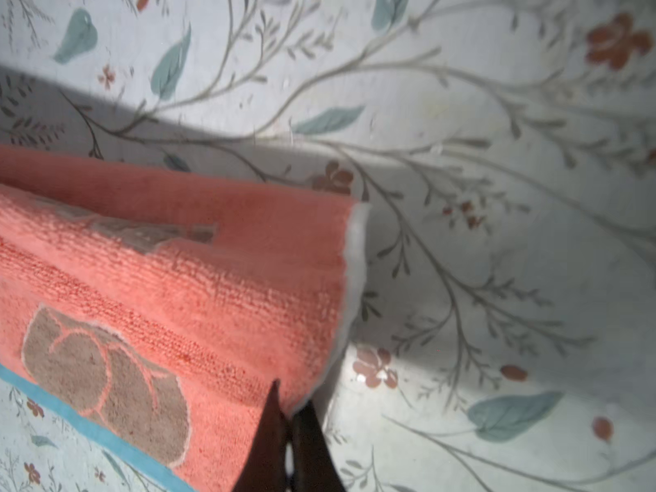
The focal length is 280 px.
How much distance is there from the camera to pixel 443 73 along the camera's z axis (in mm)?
100

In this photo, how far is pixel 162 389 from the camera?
13.8cm

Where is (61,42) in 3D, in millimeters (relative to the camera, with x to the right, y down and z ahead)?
(-139, -100, 124)

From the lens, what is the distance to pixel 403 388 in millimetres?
122

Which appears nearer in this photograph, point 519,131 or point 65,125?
point 519,131

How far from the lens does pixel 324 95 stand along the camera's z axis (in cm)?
10.7

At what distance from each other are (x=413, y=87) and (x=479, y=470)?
142 millimetres

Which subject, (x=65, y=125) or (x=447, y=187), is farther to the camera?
(x=65, y=125)

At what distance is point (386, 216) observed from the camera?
0.11 metres

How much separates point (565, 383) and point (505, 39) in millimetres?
111

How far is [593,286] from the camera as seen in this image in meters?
0.10

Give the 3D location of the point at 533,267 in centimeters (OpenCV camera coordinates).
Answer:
(6.9, 0.7, 10.6)

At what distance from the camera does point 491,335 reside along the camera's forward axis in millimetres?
112

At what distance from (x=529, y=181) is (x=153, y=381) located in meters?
0.19

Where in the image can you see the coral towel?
(166, 290)

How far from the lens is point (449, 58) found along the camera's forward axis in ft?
0.32

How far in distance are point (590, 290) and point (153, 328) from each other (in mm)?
163
